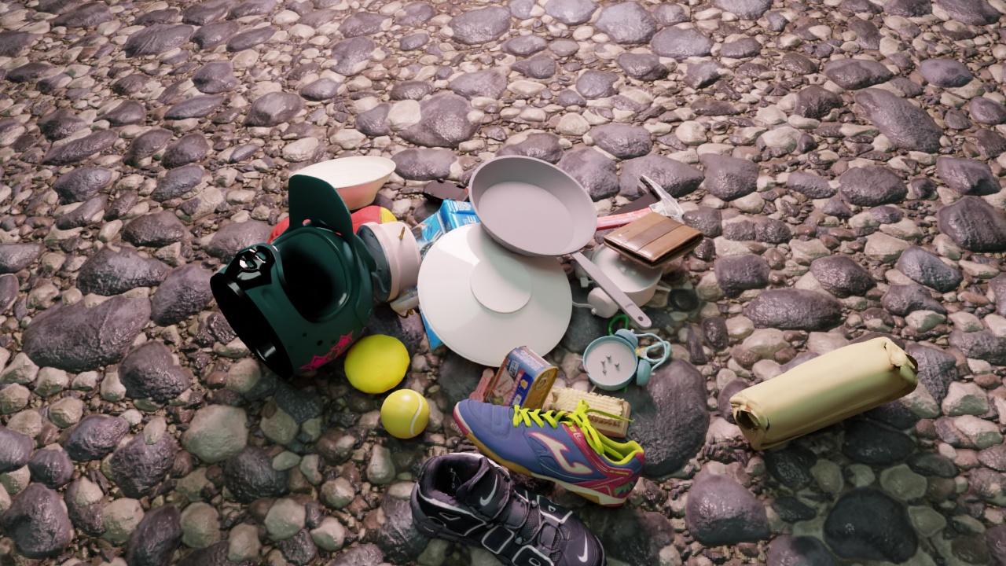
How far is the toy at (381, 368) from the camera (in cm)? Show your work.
Edges: (343, 364), (409, 364)
Real span ≈ 9.5 cm
Apparent span = 409 - 343 = 66 px
Focal length ≈ 720 px
Distance = focal length · real span / apparent span = 720 · 9.5 / 66 = 103.6 cm
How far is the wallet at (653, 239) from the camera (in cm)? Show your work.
Edges: (604, 240), (703, 235)
Real span ≈ 14.9 cm
Apparent span = √((703 - 604)² + (240 - 235)²) = 99 px
Distance = focal length · real span / apparent span = 720 · 14.9 / 99 = 108.4 cm
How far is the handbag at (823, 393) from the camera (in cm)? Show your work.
Edges: (737, 425), (913, 357)
Real span ≈ 23.4 cm
Apparent span = √((913 - 737)² + (425 - 357)²) = 189 px
Distance = focal length · real span / apparent span = 720 · 23.4 / 189 = 89.1 cm
